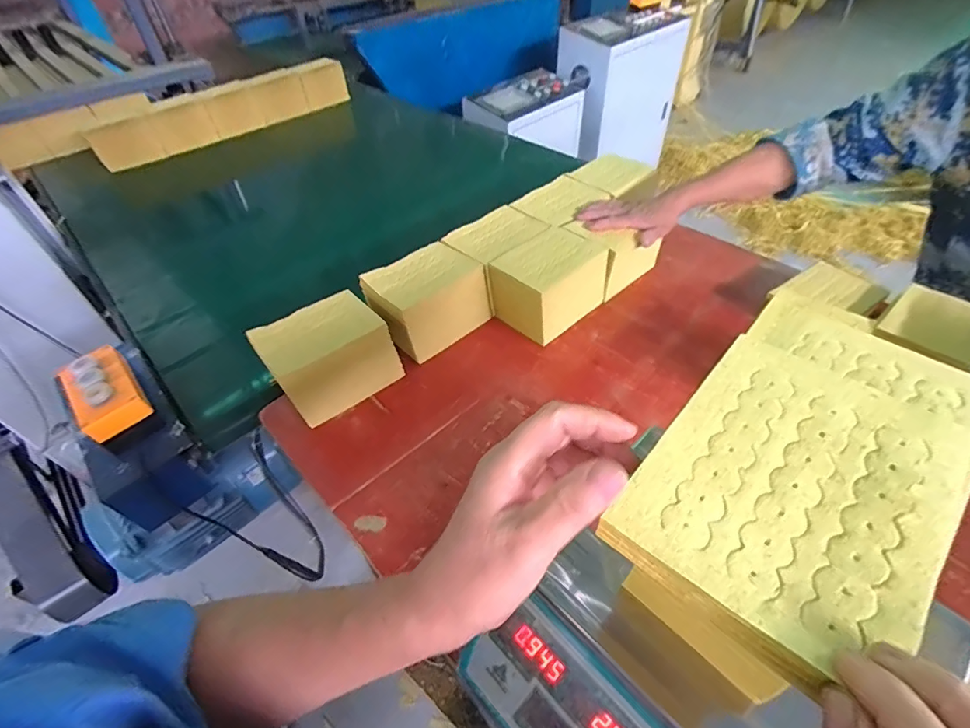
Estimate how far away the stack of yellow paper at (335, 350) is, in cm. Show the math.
Edge pixels: (277, 383), (385, 322)
Real size: about 18.4 cm
Size in the image = sqrt((385 - 277)^2 + (383 - 322)^2) = 124 px
Focal length: about 460 px
Depth = focal length * real size / size in the image = 460 * 18.4 / 124 = 68.3 cm
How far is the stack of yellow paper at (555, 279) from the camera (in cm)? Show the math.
Edge pixels: (496, 317), (603, 245)
Real size: about 22.0 cm
Size in the image = sqrt((603 - 496)^2 + (317 - 245)^2) = 129 px
Depth = focal length * real size / size in the image = 460 * 22.0 / 129 = 78.4 cm
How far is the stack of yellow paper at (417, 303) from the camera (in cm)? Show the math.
Edge pixels: (389, 329), (484, 267)
Real size: about 18.8 cm
Size in the image = sqrt((484 - 389)^2 + (329 - 267)^2) = 113 px
Depth = focal length * real size / size in the image = 460 * 18.8 / 113 = 76.5 cm
